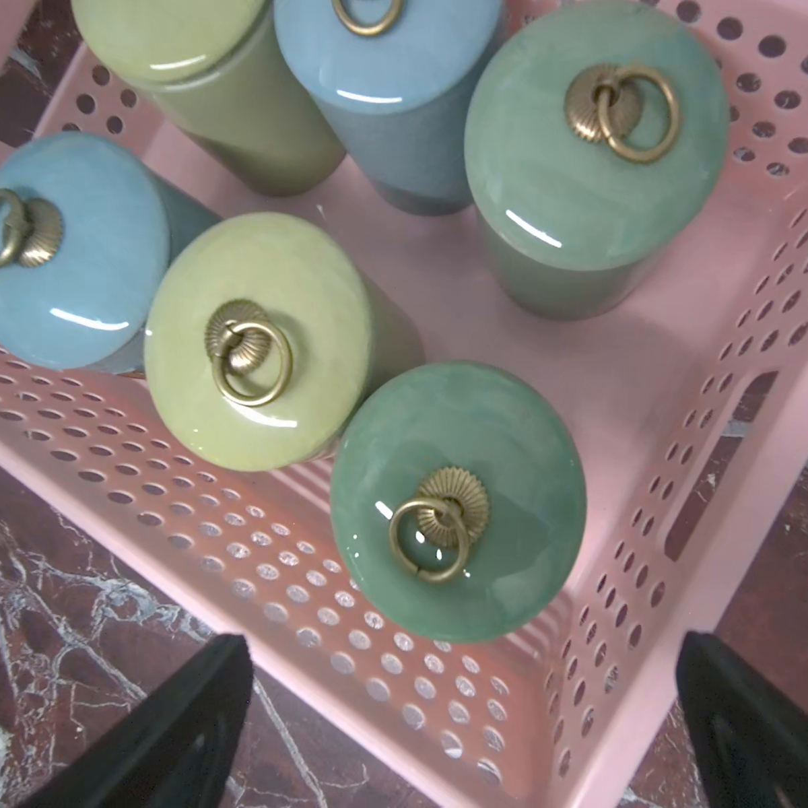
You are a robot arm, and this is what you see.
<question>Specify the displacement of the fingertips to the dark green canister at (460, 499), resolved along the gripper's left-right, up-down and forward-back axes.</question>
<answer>0.1 cm left; 0.8 cm up; 3.8 cm forward</answer>
